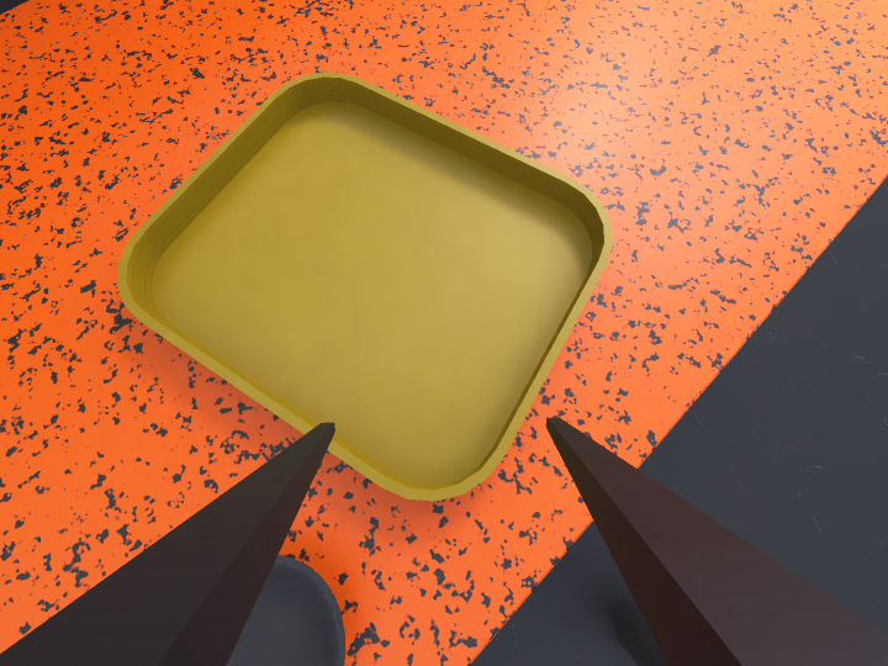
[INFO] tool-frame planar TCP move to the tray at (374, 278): Left by 0.048 m, up by 0.037 m.
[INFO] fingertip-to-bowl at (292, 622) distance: 0.173 m.
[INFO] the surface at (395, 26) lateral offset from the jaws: Left by 0.041 m.
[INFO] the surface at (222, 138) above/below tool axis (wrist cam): Up by 0.149 m.
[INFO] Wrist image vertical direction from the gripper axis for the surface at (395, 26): Up.
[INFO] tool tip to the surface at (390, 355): 0.129 m.
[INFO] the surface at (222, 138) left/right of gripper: Left.
